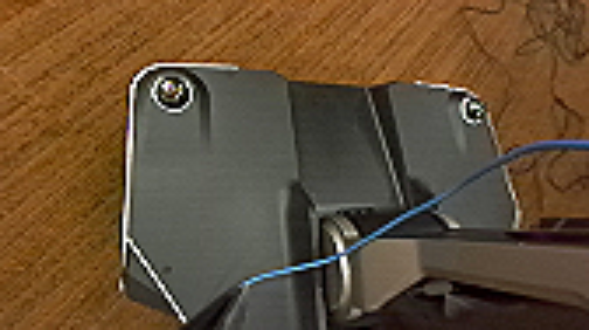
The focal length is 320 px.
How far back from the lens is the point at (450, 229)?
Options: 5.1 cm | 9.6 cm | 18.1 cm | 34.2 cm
34.2 cm
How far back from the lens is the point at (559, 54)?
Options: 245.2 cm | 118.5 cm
118.5 cm
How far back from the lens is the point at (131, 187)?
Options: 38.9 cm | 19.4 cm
38.9 cm
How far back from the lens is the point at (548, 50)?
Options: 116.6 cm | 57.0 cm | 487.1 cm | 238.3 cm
116.6 cm
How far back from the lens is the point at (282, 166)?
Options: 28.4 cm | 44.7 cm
44.7 cm
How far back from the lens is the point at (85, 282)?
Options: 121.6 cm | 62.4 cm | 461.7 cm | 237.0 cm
62.4 cm
